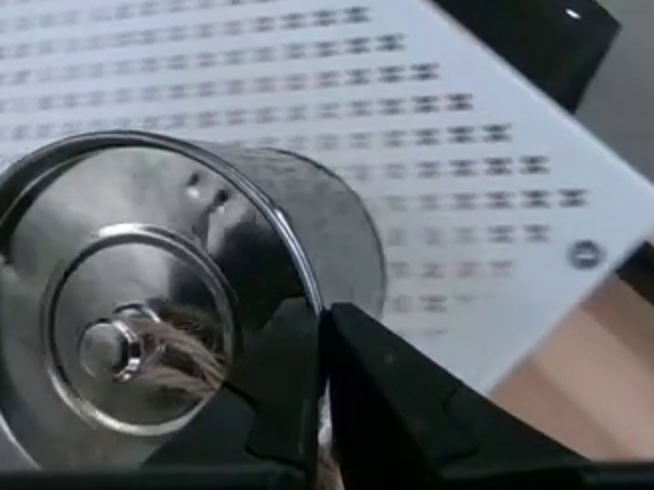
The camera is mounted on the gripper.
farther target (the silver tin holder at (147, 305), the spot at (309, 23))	spot at (309, 23)
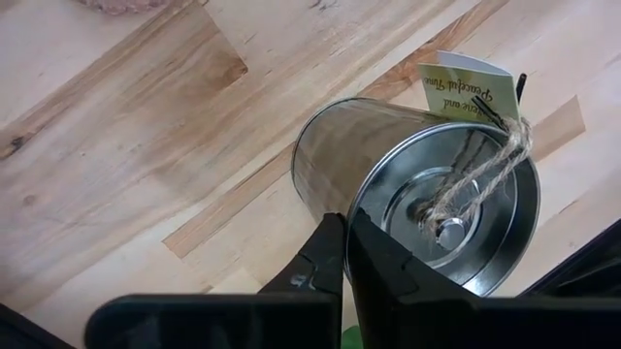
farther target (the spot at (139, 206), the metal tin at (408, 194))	spot at (139, 206)
